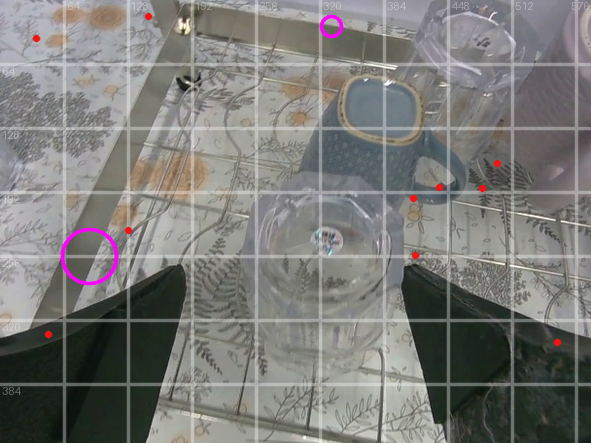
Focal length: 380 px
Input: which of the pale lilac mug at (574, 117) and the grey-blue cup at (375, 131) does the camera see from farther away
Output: The pale lilac mug
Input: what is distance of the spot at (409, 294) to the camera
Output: 14 cm
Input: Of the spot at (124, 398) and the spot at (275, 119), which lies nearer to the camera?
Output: The spot at (124, 398)
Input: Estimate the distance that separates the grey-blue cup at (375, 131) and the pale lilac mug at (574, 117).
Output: 13 cm
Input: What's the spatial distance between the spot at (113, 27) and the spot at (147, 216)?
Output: 23 cm
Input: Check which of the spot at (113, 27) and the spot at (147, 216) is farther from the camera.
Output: The spot at (113, 27)
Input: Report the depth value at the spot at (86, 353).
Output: 8 cm
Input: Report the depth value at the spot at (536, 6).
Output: 41 cm
